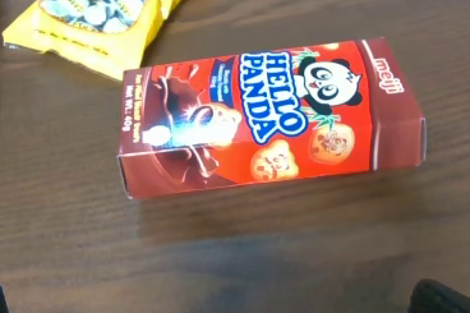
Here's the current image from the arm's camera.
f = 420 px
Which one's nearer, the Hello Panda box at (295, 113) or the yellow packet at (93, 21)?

the Hello Panda box

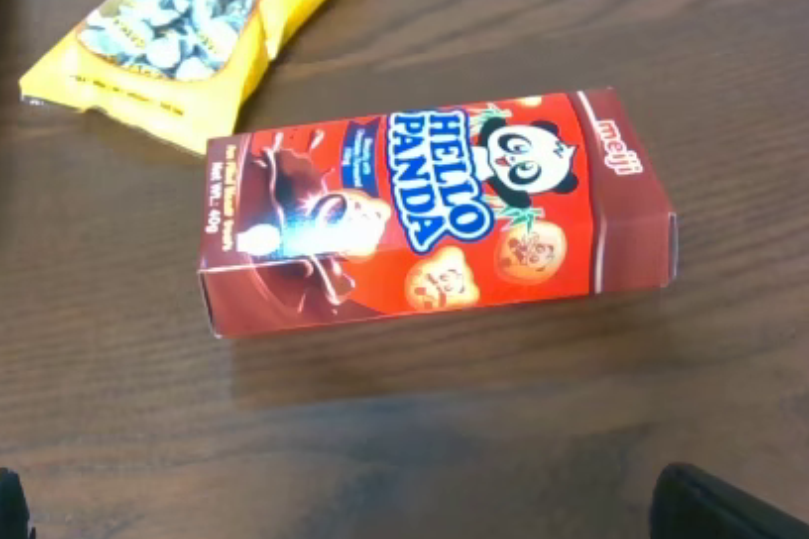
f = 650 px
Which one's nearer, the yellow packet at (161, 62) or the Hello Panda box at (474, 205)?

the Hello Panda box

